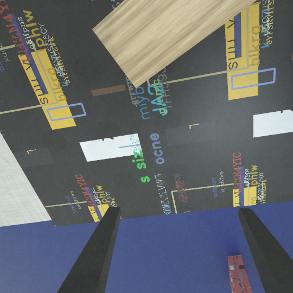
(1) Which is nearest the camera out of the spot at pixel (1, 179) and the block near (160, 31)?
Solution: the block near (160, 31)
(2) From the camera's viewpoint, is the spot at pixel (64, 67) closer in than the spot at pixel (62, 218)?
Solution: yes
(3) Does the camera see the spot at pixel (12, 213) from a shorter distance than the spot at pixel (24, 79)?
Solution: no
(4) how far away is the spot at pixel (192, 271) from the camera in this shot
Round it. Write numbers in words.
Solution: one hundred seventy centimetres
(5) what depth is the spot at pixel (257, 94) at
Round it. Write numbers in words.
Solution: seventeen centimetres
(6) Measure the spot at pixel (1, 179) to the block near (160, 31), straight line. Round it. Write numbers in words.
Solution: twenty-three centimetres
